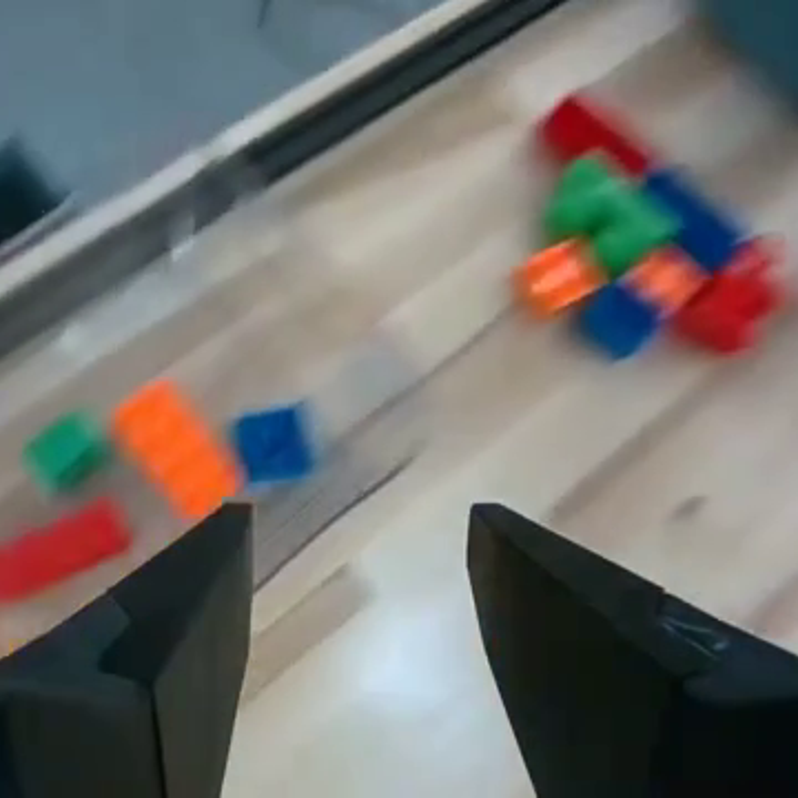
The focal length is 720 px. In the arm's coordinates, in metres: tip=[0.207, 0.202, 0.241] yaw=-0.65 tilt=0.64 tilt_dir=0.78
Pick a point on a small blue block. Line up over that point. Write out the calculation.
Small blue block: pixel (271, 431)
Going straight down, the gripper lands at: (268, 591)
Error right in the image ≈ -0.001 m
Error up in the image ≈ 0.071 m
Image right, in the arm's axes = (cos(yaw), sin(yaw)) = (cos(-0.65), sin(-0.65)) = (0.796, -0.605)
Image up, in the arm's axes = (-sin(yaw), cos(yaw)) = (0.605, 0.796)
Move = error right · image right + error up · image up = -0.001 · (0.796, -0.605) + 0.071 · (0.605, 0.796) = (0.042, 0.057) m
Goal = tip + move = (0.207, 0.202) + (0.042, 0.057) = (0.249, 0.259) m
Distance to move = √(0.042² + 0.057²) = 0.071 m
Lined up before moving (within 0.02 m)? 0.071 ≥ 0.02, so no
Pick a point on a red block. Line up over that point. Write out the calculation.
Red block: pixel (18, 566)
Going straight down, the gripper lands at: (268, 591)
Error right in the image ≈ -0.108 m
Error up in the image ≈ 0.007 m
Image right, in the arm's axes = (cos(yaw), sin(yaw)) = (cos(-0.65), sin(-0.65)) = (0.796, -0.605)
Image up, in the arm's axes = (-sin(yaw), cos(yaw)) = (0.605, 0.796)
Move = error right · image right + error up · image up = -0.108 · (0.796, -0.605) + 0.007 · (0.605, 0.796) = (-0.082, 0.071) m
Goal = tip + move = (0.207, 0.202) + (-0.082, 0.071) = (0.125, 0.273) m
Distance to move = √((-0.082)² + 0.071²) = 0.108 m
Lined up before moving (within 0.02 m)? 0.108 ≥ 0.02, so no
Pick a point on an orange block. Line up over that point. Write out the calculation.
Orange block: pixel (162, 433)
Going straight down, the gripper lands at: (268, 591)
Error right in the image ≈ -0.052 m
Error up in the image ≈ 0.068 m
Image right, in the arm's axes = (cos(yaw), sin(yaw)) = (cos(-0.65), sin(-0.65)) = (0.796, -0.605)
Image up, in the arm's axes = (-sin(yaw), cos(yaw)) = (0.605, 0.796)
Move = error right · image right + error up · image up = -0.052 · (0.796, -0.605) + 0.068 · (0.605, 0.796) = (0.000, 0.086) m
Goal = tip + move = (0.207, 0.202) + (0.000, 0.086) = (0.207, 0.288) m
Distance to move = √(0.000² + 0.086²) = 0.086 m
Lined up before moving (within 0.02 m)? 0.086 ≥ 0.02, so no
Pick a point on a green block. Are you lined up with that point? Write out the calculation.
Green block: pixel (67, 453)
Going straight down, the gripper lands at: (268, 591)
Error right in the image ≈ -0.091 m
Error up in the image ≈ 0.055 m
Image right, in the arm's axes = (cos(yaw), sin(yaw)) = (cos(-0.65), sin(-0.65)) = (0.796, -0.605)
Image up, in the arm's axes = (-sin(yaw), cos(yaw)) = (0.605, 0.796)
Move = error right · image right + error up · image up = -0.091 · (0.796, -0.605) + 0.055 · (0.605, 0.796) = (-0.039, 0.099) m
Goal = tip + move = (0.207, 0.202) + (-0.039, 0.099) = (0.168, 0.301) m
Distance to move = √((-0.039)² + 0.099²) = 0.106 m
Lined up (within 0.02 m)? 0.106 ≥ 0.02, so no
